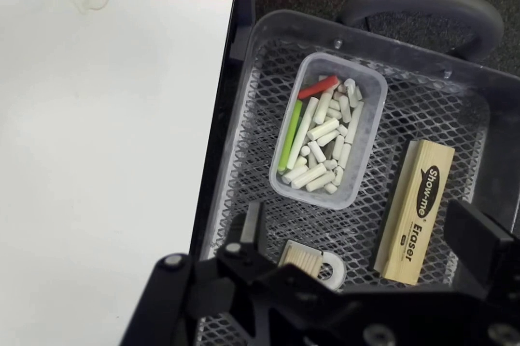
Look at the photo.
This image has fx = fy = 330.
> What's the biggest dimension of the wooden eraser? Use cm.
approximately 15.1 cm
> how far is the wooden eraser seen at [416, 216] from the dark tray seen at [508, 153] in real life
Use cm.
approximately 11.9 cm
